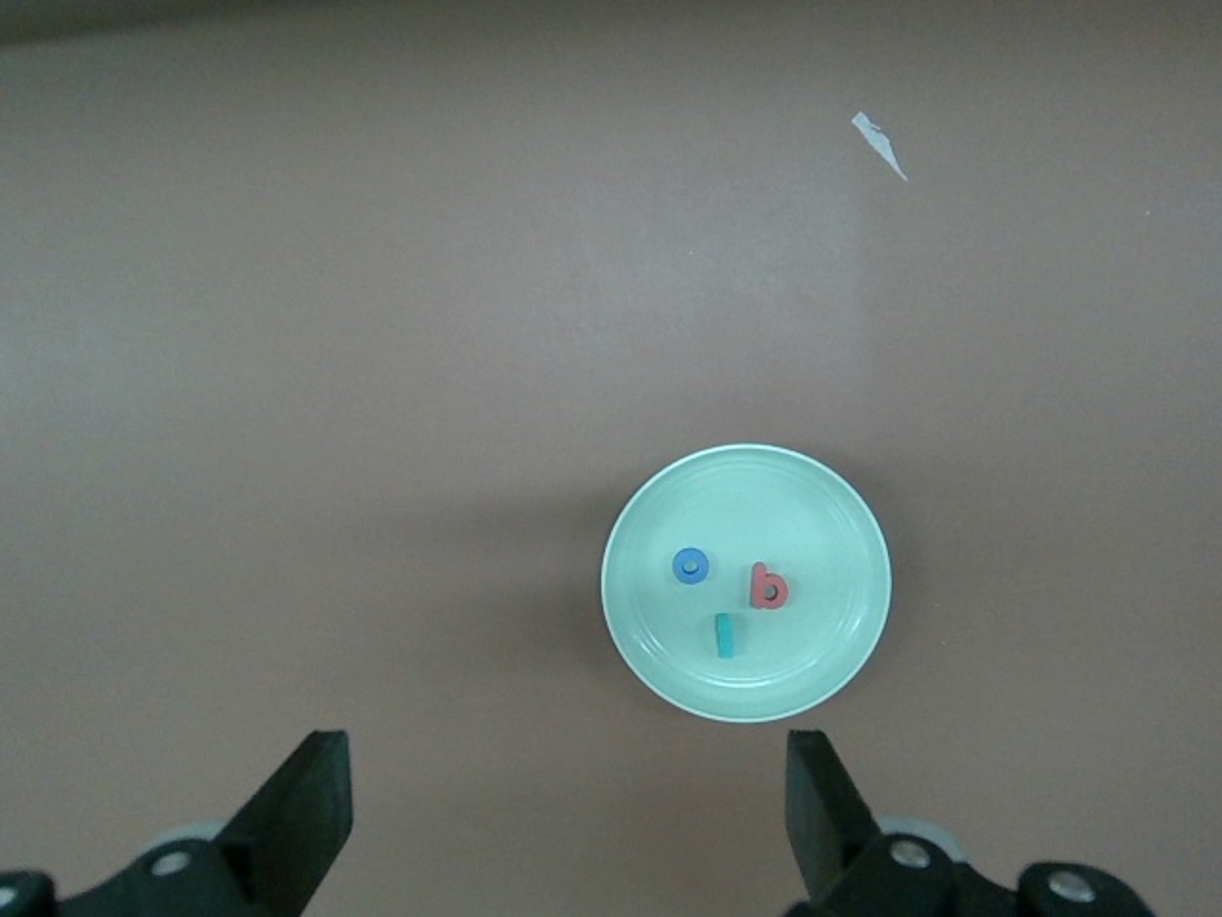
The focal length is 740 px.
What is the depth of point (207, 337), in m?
0.534
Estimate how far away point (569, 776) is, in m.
0.559
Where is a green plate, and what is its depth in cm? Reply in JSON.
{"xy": [749, 505], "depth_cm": 51.7}
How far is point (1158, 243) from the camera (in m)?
0.483
